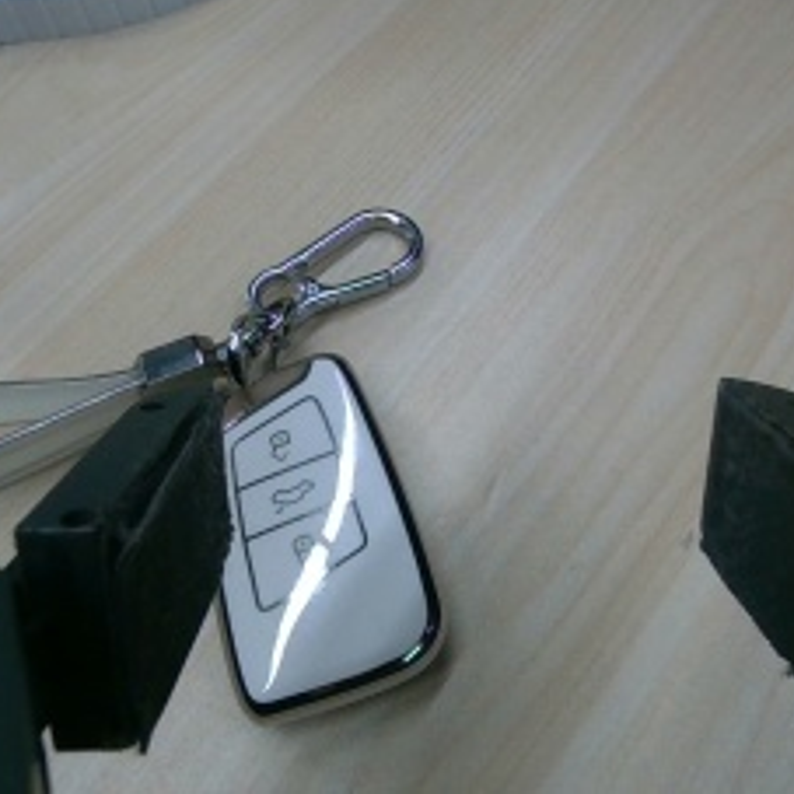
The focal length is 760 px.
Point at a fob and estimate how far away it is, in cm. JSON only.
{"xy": [330, 603], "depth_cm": 13.5}
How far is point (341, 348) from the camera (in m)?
0.178
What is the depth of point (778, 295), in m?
0.177
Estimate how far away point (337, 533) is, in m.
0.141
